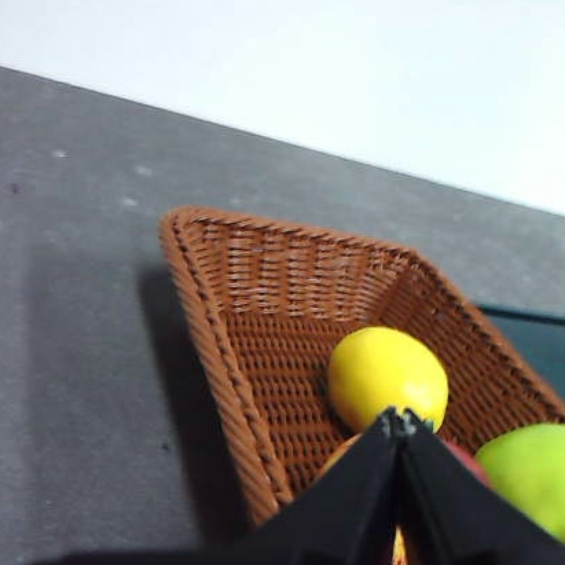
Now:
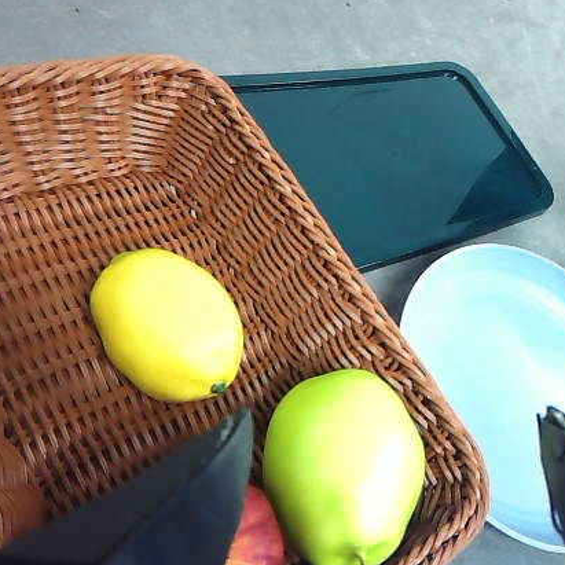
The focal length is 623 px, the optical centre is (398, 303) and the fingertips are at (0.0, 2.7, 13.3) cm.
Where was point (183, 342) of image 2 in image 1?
[404, 381]
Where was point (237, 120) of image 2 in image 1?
[441, 281]
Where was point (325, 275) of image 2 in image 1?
[512, 382]
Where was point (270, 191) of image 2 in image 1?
[464, 326]
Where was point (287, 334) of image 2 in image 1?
[475, 438]
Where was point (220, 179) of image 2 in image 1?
[421, 326]
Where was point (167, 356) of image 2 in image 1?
[390, 388]
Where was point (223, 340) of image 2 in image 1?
[436, 388]
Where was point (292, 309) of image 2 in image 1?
[481, 415]
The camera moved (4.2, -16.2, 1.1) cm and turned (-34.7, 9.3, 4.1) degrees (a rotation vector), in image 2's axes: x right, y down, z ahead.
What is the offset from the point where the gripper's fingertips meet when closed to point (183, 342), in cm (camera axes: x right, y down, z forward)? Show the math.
Match in image 1: (404, 381)
Lens distortion: small
Without the rotation = (404, 381) rotated by (34.7, -9.3, -4.1) degrees = (285, -21)
Shift in y = -21 − 342 = -363 px
Pixels from centre = -21 − 303 = -324 px
Depth = (focal length × move down − pixels from centre × move ahead) ÷ shift = (623 × (-16.2) − (-324) × 1.1) ÷ (-363) = (-10092.6 − (-356.4)) ÷ (-363) = -9736.2 ÷ (-363) = 26.8 cm
Right of the camera = (x − centre x) × depth ÷ focal length = (183 − 398) × 26.8 ÷ 623 = -9.2 cm
Down from the camera = (y − centre y) × depth ÷ focal length = (342 − 303) × 26.8 ÷ 623 = 1.7 cm
From the fingertips = (right, down, depth) − fingertips = (-9.2, 1.7, 26.8) − (0.0, 2.7, 13.3) = (-9.2, -1.0, 13.5) cm
Between the fingers? no
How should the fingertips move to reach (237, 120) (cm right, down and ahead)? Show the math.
Match in image 1: (441, 281)
Lens distortion: small
Without the rotation = (441, 281) rotated by (34.7, -9.3, -4.1) degrees = (316, -163)
Shift in y = -163 − 120 = -283 px
Pixels from centre = -163 − 303 = -466 px
Depth = (focal length × move down − pixels from centre × move ahead) ÷ shift = (623 × (-16.2) − (-466) × 1.1) ÷ (-283) = (-10092.6 − (-512.6)) ÷ (-283) = -9580 ÷ (-283) = 33.9 cm
Right of the camera = (x − centre x) × depth ÷ focal length = (237 − 398) × 33.9 ÷ 623 = -8.8 cm
Down from the camera = (y − centre y) × depth ÷ focal length = (120 − 303) × 33.9 ÷ 623 = -10.0 cm
From the fingertips = (right, down, depth) − fingertips = (-8.8, -10.0, 33.9) − (0.0, 2.7, 13.3) = (-8.8, -12.7, 20.6) cm
Between the fingers? no
